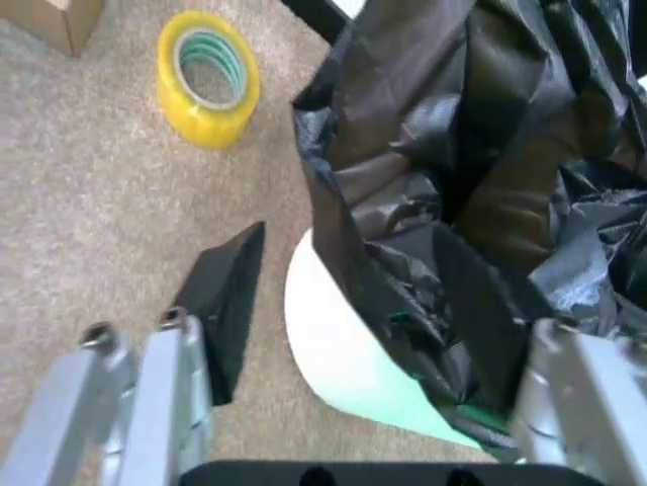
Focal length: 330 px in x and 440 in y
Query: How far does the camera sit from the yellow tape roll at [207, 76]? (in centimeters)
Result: 44.1
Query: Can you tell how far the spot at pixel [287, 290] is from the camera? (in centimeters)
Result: 42.7
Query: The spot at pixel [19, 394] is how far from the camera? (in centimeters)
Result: 29.0
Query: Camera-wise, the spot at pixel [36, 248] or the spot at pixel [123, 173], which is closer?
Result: spot at pixel [36, 248]
